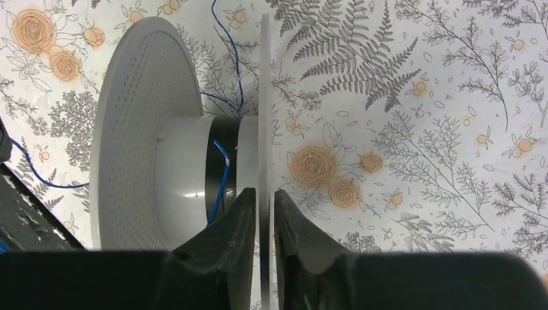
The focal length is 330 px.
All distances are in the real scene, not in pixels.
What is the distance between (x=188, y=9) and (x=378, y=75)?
0.185 meters

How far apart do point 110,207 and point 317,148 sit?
0.217m

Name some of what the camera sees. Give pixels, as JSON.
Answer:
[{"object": "short blue strand", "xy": [225, 174]}]

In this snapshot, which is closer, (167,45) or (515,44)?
(167,45)

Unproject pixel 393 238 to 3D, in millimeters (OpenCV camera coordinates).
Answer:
(120, 84, 332)

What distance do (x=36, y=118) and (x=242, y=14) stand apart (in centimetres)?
22.2

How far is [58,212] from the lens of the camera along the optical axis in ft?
1.073

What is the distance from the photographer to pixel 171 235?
7.24 inches

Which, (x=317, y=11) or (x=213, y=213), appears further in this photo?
(x=317, y=11)

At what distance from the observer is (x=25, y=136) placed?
31.5 centimetres

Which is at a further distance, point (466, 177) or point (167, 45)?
point (466, 177)

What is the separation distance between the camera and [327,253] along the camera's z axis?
0.078 m

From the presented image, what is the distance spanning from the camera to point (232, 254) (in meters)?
0.077

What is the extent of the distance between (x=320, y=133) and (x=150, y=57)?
187mm

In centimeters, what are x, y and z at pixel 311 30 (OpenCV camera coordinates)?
(3.4, -11.3, 30.0)

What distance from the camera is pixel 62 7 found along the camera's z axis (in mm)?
296

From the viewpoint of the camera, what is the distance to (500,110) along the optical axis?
312 millimetres

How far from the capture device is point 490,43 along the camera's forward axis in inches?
11.90
